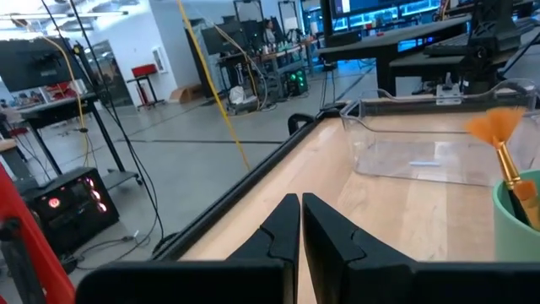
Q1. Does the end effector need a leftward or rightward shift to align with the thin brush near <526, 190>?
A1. right

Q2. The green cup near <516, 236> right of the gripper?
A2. yes

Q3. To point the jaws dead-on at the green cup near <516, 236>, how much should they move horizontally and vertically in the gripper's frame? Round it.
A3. right by 0.12 metres; down by 0.04 metres

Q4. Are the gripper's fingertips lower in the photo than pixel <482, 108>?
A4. yes

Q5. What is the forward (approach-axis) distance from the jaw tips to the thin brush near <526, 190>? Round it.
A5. ~0.06 metres

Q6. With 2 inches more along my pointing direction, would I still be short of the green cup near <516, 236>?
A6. no

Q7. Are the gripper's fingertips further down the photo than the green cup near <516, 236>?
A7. no

